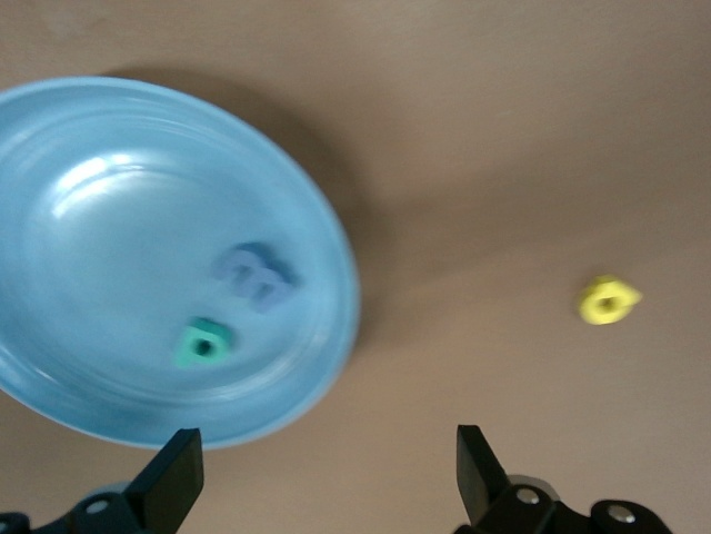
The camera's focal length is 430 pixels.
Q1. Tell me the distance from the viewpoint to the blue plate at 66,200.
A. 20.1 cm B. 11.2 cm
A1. A

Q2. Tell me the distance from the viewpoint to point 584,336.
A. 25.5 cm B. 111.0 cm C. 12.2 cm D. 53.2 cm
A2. A

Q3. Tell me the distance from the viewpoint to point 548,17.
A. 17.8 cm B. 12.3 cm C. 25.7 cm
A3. A

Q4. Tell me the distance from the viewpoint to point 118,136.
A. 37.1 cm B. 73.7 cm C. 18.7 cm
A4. C

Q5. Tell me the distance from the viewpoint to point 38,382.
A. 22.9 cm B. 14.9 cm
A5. A

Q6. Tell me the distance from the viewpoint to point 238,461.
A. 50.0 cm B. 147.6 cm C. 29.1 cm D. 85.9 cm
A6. C

